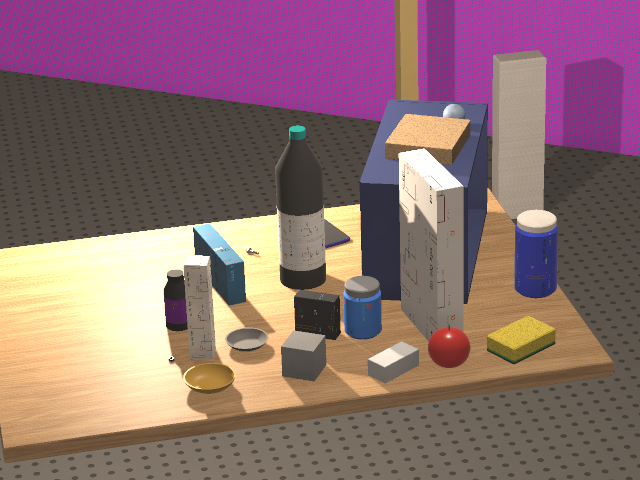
Question: Compute the depth of the spot at pixel x=34, y=389 in camera coordinates. Reply in plain English.
Answer: The distance between the lens and the spot at pixel x=34, y=389 is 346 cm.

Question: Estimate how far from the lens the bottle at pixel x=300, y=214 is. Reply in plain English.
Answer: The estimated depth of the bottle at pixel x=300, y=214 from the camera is 369 cm.

Question: Find the difference in distance from the camera, the spot at pixel x=224, y=117 versus the block at pixel x=303, y=355. Reply in plain English.
Answer: The additional distance from the camera to the spot at pixel x=224, y=117, beyond the block at pixel x=303, y=355, is 316 cm.

